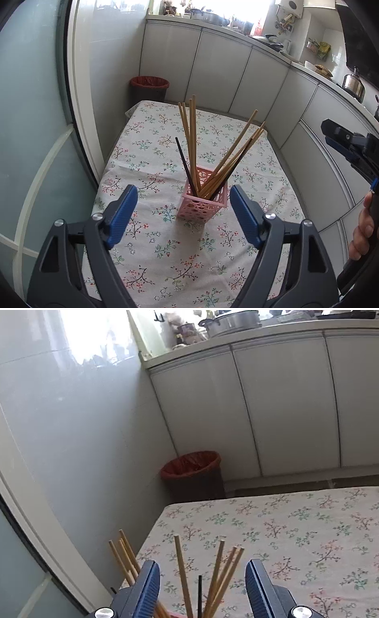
> By what amount is the surface at 249,468 deeper than the worktop at 343,542 in metres? Leave out the unit.
0.795
> Which sits further from the lens, the surface at 296,442 or the surface at 44,506?
surface at 296,442
> Tell me the depth offset from the surface at 17,437 to the surface at 259,343. (in metres) Leave out the unit.
0.441
> Next: the surface at 272,534 or the surface at 171,611, which is closer to the camera?
surface at 171,611
> How far do you reckon the surface at 17,437 is from the surface at 272,534 in metres? Leave out the unit.
0.623
> Find the real distance, not the image one, between the surface at 249,468 and the worktop at 343,542. (in metres) Leave out the unit.
0.805
